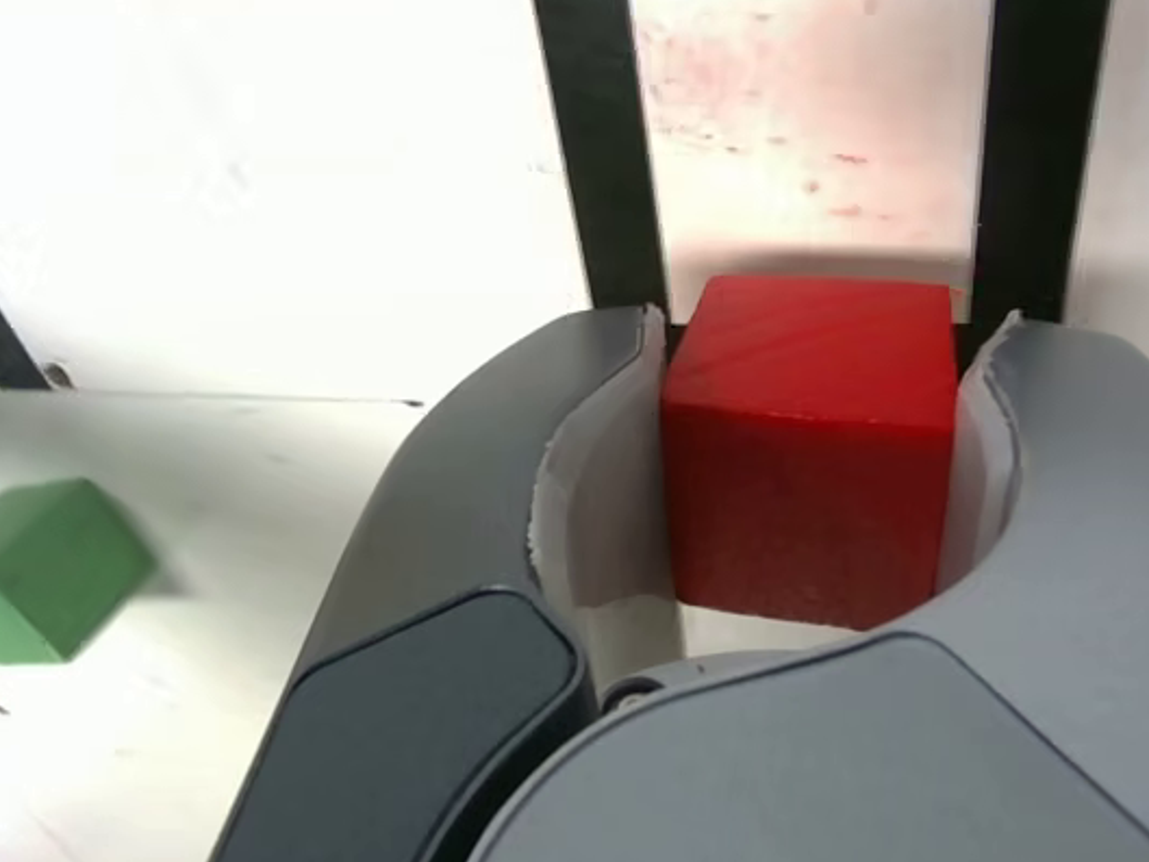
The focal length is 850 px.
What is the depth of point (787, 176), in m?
0.162
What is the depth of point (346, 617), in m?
0.074
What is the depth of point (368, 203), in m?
0.185
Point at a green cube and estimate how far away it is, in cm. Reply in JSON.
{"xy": [53, 567], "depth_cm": 25.0}
